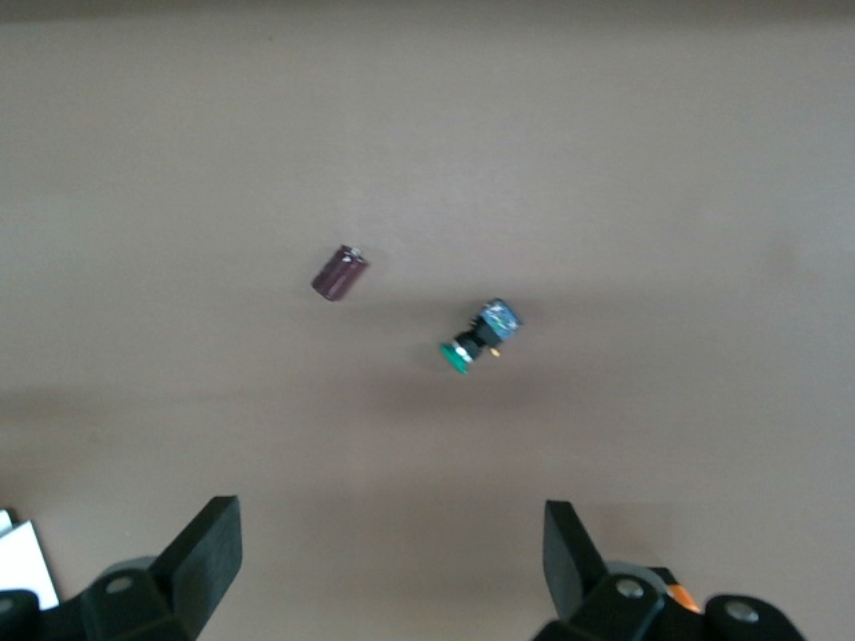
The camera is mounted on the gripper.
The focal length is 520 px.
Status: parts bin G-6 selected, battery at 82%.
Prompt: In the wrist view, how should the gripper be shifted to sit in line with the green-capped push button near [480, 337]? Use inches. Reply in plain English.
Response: The offset is 2.4 inches right and 0.2 inches up.

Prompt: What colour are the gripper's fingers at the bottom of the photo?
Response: Black

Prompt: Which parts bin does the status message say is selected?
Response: The selected parts bin is G-6.

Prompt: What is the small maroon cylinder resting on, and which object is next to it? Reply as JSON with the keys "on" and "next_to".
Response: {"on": "greyish-beige surface", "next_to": "small part with a green cap and a blue end"}

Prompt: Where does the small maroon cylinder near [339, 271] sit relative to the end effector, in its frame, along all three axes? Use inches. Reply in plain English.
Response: The fingertips need to go 2.9 inches left, 2.7 inches up and 13.6 inches forward.

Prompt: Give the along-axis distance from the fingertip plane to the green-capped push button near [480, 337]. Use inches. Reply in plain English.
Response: Around 13.5 inches to go.

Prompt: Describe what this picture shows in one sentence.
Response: A black two-fingered gripper is above a plain greyish-beige surface on which lie a small dark maroon cylinder and a small part with a green cap and a blue end.

